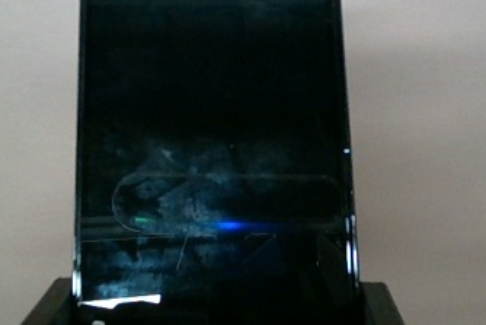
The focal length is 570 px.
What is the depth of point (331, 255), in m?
0.127
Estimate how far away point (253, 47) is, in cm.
13.3
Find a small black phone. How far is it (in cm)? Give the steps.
Location: (217, 293)
Edge pixels: (77, 195), (351, 192)
Span in pixels = √((351 − 77)² + (195 − 192)²) = 274 px
Real span ≈ 6.3 cm
Depth = focal length × real span / span in pixels = 570 × 6.3 / 274 = 13.1 cm
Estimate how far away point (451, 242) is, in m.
0.329
